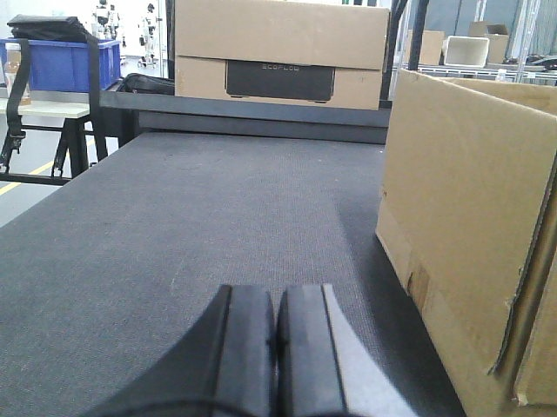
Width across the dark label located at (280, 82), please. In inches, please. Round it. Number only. 3
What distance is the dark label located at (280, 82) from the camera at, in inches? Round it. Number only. 44
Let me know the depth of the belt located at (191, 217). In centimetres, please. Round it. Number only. 58
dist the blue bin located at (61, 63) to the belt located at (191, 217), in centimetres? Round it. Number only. 106
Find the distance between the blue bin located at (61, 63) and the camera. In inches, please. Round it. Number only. 54
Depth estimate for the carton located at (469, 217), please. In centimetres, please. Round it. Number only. 28
